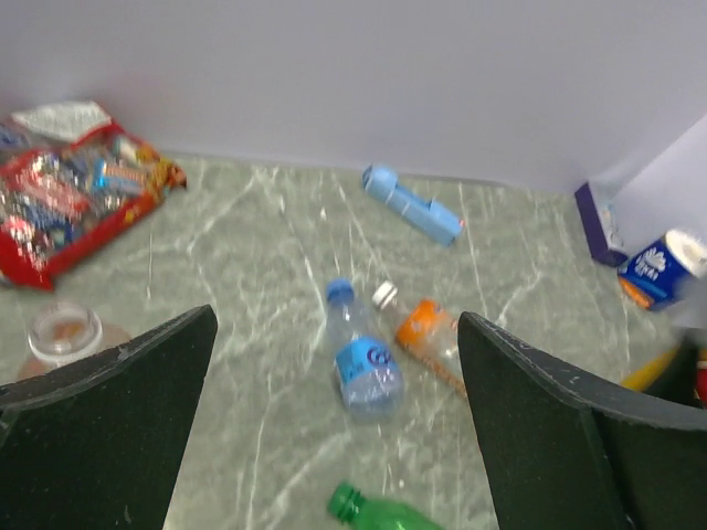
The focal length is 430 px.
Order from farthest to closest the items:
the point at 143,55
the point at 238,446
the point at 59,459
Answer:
the point at 143,55, the point at 238,446, the point at 59,459

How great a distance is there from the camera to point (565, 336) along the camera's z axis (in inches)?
24.96

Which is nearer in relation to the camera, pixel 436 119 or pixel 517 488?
pixel 517 488

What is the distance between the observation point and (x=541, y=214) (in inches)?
31.53

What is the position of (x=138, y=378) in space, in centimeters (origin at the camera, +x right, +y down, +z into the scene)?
(-4.9, 2.5, 9.8)

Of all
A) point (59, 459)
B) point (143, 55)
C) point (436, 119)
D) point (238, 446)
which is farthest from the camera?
point (436, 119)

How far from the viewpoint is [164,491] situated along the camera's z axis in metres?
0.112

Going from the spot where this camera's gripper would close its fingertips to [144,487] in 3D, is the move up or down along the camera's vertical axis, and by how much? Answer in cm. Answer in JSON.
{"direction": "down", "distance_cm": 3.5}

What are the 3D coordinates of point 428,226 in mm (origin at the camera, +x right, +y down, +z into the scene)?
(114, -61, 651)

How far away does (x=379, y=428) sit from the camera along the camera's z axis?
457 mm

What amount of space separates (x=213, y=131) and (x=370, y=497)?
489 mm

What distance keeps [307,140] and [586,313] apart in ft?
1.668

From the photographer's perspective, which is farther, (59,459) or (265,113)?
(265,113)

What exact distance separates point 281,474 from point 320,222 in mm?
327

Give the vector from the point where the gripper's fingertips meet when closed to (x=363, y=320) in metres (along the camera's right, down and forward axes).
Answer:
(0.021, 0.047, 0.382)

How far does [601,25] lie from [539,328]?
1.381 feet

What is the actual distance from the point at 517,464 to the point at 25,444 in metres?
0.092

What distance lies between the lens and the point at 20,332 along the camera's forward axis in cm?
39.6

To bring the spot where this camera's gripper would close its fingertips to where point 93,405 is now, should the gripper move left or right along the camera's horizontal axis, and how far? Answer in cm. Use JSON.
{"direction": "left", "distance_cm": 4.3}

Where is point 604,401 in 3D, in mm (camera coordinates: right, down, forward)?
(43, 23, 73)

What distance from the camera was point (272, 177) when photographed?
2.043ft

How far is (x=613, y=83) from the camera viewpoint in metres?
0.663

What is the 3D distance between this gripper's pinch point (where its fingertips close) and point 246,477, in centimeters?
30.9

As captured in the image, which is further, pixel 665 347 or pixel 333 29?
pixel 665 347

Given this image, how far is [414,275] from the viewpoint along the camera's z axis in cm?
60.4

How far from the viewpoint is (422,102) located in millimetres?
622

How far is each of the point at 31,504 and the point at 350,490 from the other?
0.359 m
